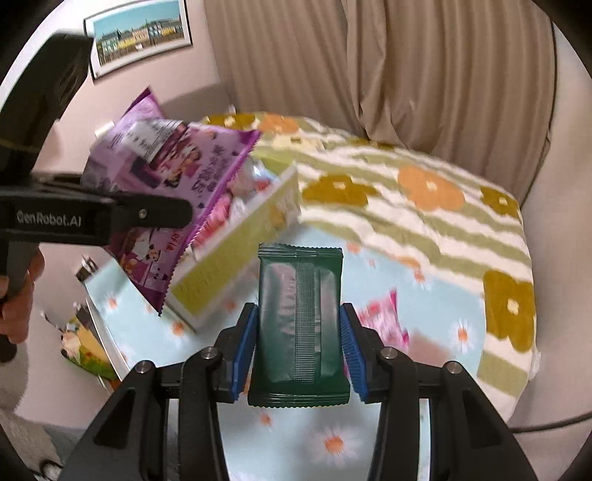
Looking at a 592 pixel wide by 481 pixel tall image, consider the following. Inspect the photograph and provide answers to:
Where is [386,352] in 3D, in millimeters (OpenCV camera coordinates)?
(33, 37, 74)

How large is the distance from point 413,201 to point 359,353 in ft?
2.660

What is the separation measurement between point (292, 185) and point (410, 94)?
1.039m

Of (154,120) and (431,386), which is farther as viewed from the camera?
(154,120)

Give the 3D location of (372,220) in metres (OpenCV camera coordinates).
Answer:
(0.241, -0.101, 0.694)

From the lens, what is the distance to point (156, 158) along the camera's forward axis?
4.34 inches

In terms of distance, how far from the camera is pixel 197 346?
0.970 ft

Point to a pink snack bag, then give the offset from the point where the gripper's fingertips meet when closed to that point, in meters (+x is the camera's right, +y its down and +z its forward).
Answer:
[384,318], offset (0.109, 0.046, 0.133)

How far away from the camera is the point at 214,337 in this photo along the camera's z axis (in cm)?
30.4

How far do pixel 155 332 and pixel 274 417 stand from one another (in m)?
0.238

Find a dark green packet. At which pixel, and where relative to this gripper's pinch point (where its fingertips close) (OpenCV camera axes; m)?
(299, 326), offset (0.000, 0.001, -0.017)

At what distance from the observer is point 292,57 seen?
1020mm

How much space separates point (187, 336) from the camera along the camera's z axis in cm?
30.7

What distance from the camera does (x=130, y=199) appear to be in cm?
8.4

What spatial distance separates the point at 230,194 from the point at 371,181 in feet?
2.077

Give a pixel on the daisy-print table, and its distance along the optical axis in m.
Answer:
[370,436], 0.194 m

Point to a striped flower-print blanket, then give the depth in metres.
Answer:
(425, 199), 0.735 metres

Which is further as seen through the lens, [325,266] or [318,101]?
[318,101]

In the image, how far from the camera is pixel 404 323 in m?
0.290

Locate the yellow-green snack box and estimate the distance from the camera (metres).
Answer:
(236, 252), 0.307 metres

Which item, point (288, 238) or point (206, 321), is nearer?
point (206, 321)

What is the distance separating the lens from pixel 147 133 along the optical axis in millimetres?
101
